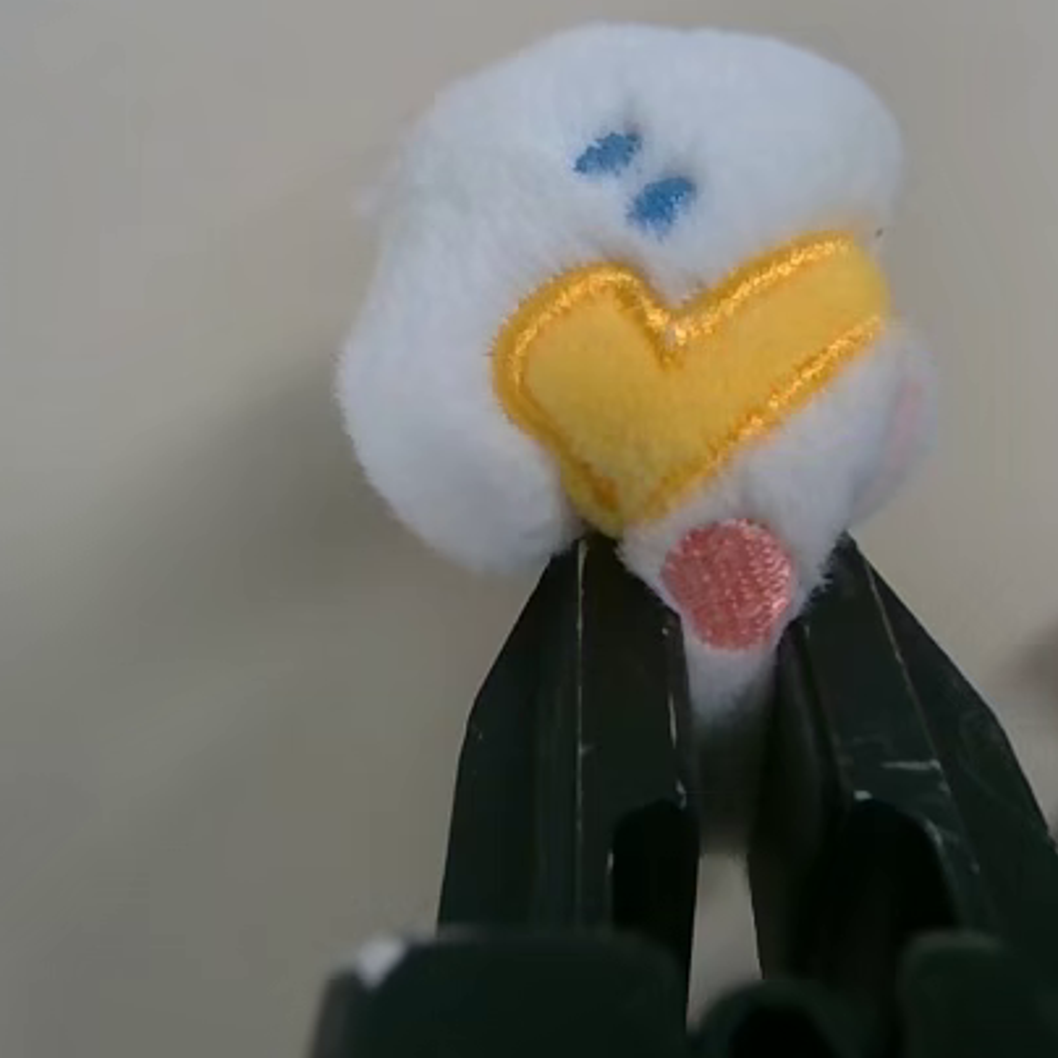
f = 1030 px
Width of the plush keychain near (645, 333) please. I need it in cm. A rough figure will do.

~5 centimetres

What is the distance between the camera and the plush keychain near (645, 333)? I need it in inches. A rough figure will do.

~3 inches

